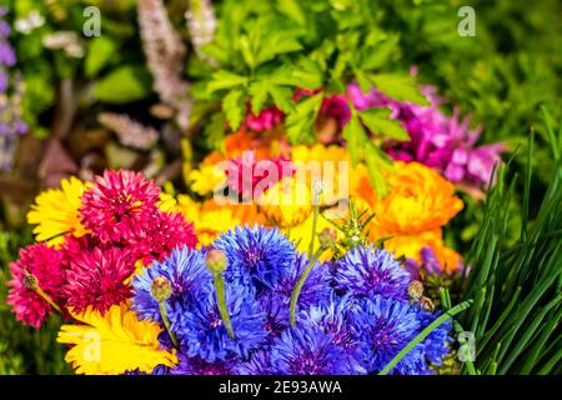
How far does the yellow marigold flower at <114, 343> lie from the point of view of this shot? Looks like 51.5cm.
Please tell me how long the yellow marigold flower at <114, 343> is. Maybe 5.0cm.
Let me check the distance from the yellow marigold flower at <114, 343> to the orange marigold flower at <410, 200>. ~18.1cm
